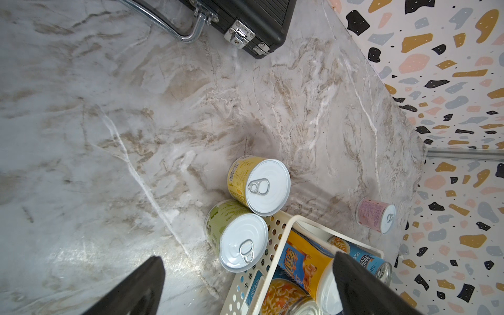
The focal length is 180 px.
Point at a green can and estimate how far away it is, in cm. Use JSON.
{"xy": [235, 227], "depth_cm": 22.3}
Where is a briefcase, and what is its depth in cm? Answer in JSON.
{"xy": [252, 23], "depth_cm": 20.5}
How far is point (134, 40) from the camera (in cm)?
19.7
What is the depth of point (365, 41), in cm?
41.2
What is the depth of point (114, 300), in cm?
6.3
